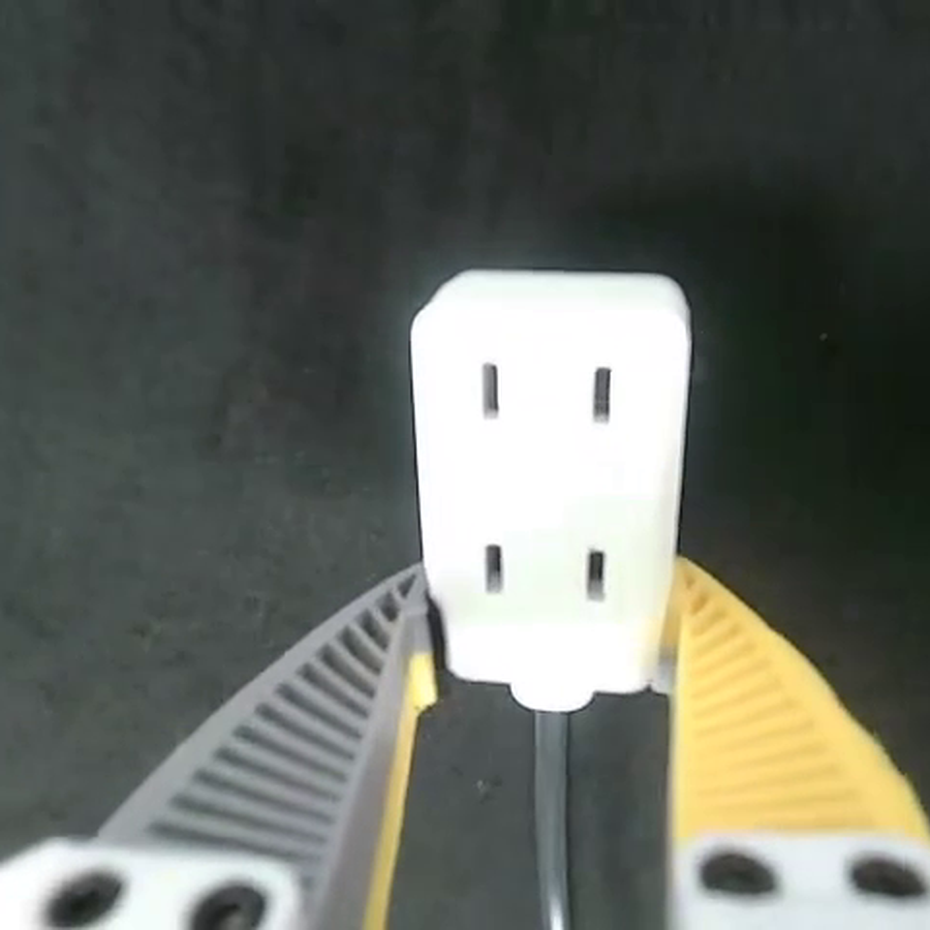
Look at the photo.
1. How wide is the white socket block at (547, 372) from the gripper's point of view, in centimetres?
3.3
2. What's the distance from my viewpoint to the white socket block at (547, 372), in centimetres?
10.3
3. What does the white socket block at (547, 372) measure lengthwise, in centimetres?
5.8
